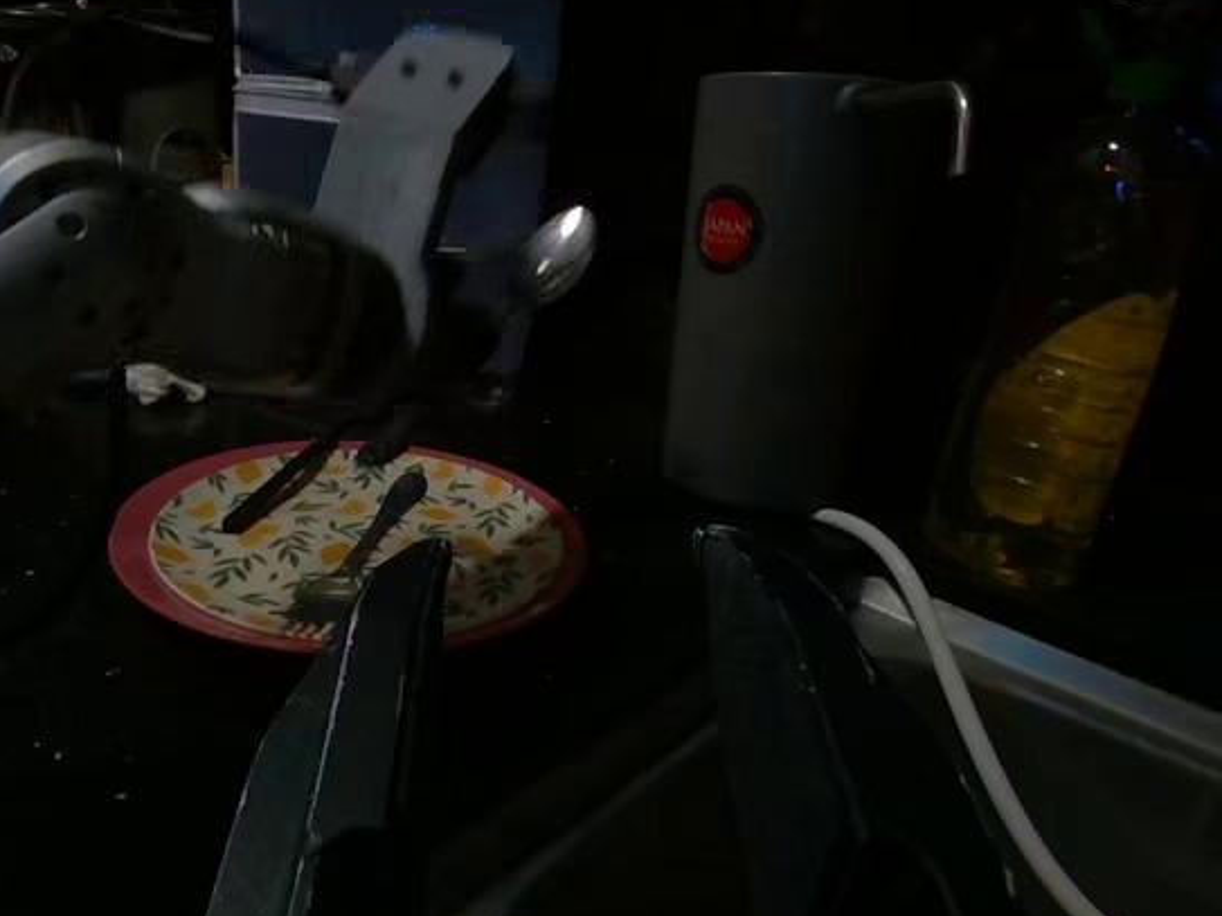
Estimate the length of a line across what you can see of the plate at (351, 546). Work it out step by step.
Physical size: about 21.7 cm
Opposite edges: (109, 546), (583, 546)
Apparent size = 583 - 109 = 474 px
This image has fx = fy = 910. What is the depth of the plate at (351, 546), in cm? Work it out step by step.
Depth = focal length * physical size / apparent size = 910 * 21.7 / 474 = 41.7 cm
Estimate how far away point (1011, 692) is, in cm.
44.0
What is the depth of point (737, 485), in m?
0.521
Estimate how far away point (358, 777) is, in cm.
7.0
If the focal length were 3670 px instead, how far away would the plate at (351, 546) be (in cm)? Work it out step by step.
Depth = focal length * physical size / apparent size = 3670 * 21.7 / 474 = 168.0 cm
